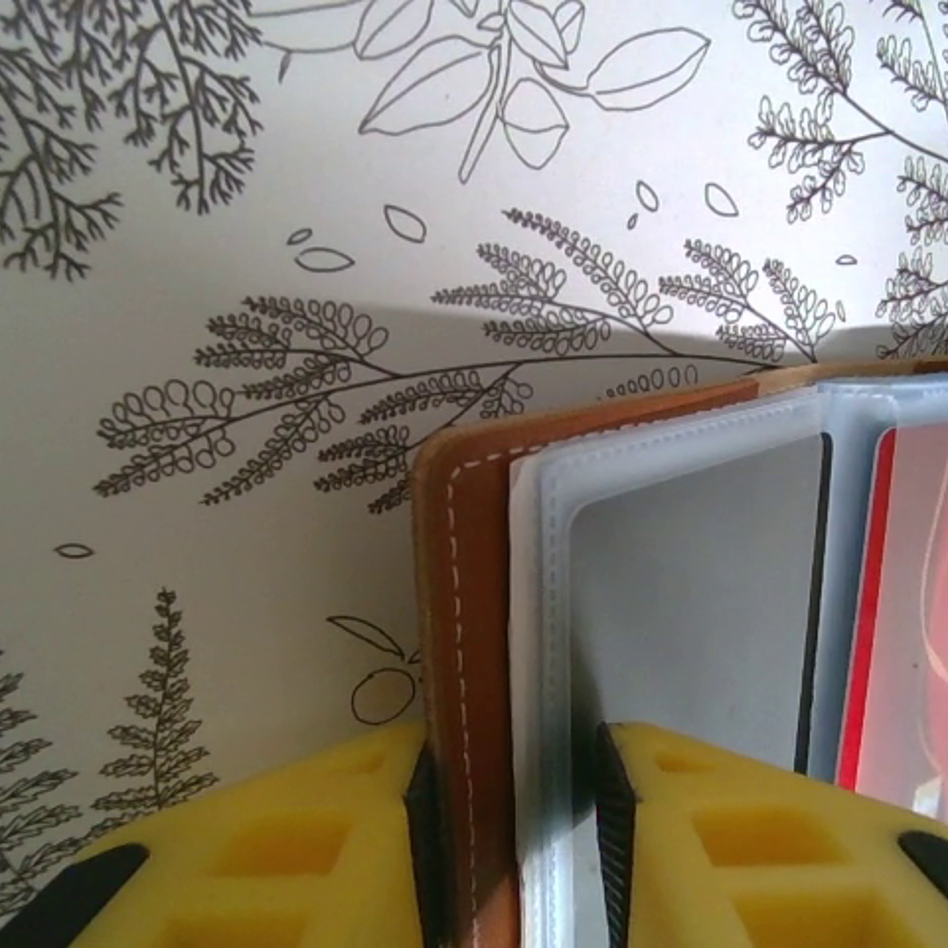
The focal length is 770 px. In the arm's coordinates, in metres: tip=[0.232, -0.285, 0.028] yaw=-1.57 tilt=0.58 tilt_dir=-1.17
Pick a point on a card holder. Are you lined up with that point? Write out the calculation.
Card holder: pixel (465, 595)
Where the gripper would land: (523, 756)
Offset right in the picture ~ -0.011 m
Offset up in the picture ~ 0.026 m
Picture right, in the arm's axes = (cos(yaw), sin(yaw)) = (cos(-1.57), sin(-1.57)) = (0.001, -1.000)
Picture up, in the arm's axes = (-sin(yaw), cos(yaw)) = (1.000, 0.001)
Move = offset right * picture right + offset up * picture up = -0.011 * (0.001, -1.000) + 0.026 * (1.000, 0.001) = (0.026, 0.011) m
New position = tip + move = (0.232, -0.285) + (0.026, 0.011) = (0.258, -0.274) m
Length of the move = sqrt(0.026**2 + 0.011**2) = 0.028 m
Lined up (within 0.02 m)? 0.028 >= 0.02, so no
